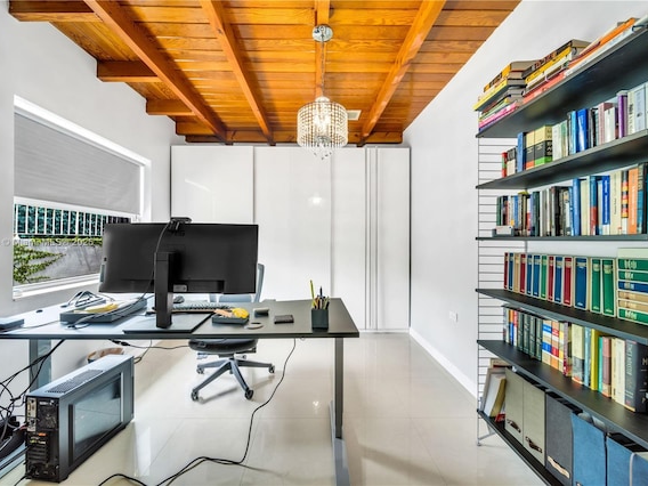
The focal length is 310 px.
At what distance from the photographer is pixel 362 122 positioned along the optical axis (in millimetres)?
4139

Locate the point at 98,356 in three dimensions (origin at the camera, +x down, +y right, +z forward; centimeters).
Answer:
(98, -196, 263)

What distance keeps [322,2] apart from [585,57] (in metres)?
1.47

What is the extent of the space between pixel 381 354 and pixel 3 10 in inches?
160

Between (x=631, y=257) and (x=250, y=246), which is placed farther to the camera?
(x=250, y=246)

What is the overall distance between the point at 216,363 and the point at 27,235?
172 centimetres

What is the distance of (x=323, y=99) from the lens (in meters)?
2.47

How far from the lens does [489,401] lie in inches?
73.8

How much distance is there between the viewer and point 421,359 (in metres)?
3.32

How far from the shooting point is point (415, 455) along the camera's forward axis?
1841mm

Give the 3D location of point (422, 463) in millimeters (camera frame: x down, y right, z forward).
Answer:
(1244, 553, 1779)

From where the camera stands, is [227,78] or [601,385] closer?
[601,385]

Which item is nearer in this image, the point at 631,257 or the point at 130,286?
the point at 631,257

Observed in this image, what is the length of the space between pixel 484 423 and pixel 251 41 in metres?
3.25

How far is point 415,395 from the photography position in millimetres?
2566

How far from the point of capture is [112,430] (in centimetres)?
192

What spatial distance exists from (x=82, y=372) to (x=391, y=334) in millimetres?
3333

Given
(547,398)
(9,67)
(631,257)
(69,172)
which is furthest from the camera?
(69,172)

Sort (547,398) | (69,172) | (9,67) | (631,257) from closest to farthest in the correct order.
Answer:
(631,257), (547,398), (9,67), (69,172)

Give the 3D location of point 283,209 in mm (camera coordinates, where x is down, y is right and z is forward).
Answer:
(-454, -551, 4165)

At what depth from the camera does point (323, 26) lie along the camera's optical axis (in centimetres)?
217

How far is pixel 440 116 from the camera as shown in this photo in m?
3.24

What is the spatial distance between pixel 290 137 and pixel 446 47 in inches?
96.2
